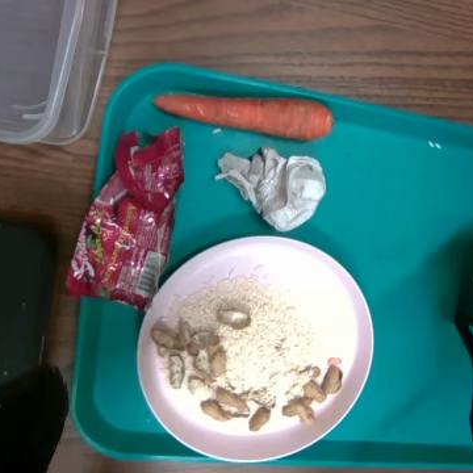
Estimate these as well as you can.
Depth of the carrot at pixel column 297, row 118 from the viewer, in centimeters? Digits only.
31
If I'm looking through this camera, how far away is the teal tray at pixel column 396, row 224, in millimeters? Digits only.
361
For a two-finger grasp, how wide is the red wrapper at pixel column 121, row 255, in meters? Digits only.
0.06
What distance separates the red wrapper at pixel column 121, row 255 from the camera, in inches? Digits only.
12
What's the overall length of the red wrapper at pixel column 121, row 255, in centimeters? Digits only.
12
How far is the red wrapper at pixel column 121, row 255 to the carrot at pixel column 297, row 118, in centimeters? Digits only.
16
